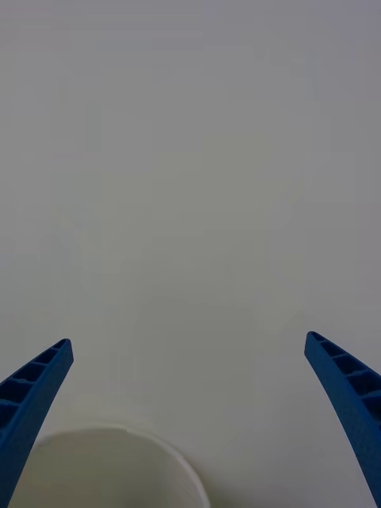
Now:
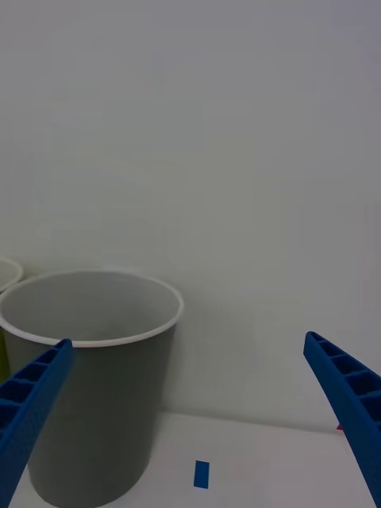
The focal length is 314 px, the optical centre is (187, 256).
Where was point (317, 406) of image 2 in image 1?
out of view
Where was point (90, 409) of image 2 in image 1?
out of view
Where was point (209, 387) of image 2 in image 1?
out of view
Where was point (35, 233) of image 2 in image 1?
[229, 438]
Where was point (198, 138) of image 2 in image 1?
out of view
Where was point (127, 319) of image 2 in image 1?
out of view
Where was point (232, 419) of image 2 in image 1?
out of view
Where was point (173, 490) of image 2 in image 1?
out of view
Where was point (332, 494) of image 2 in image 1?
out of view
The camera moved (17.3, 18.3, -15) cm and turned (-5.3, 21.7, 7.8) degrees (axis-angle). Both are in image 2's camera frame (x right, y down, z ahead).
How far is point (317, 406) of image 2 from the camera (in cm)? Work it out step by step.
Same point in image 1: out of view, so can't triangulate
Depth ≈ 50.4 cm
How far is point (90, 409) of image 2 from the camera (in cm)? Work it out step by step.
Same point in image 1: out of view, so can't triangulate
Depth ≈ 30.7 cm
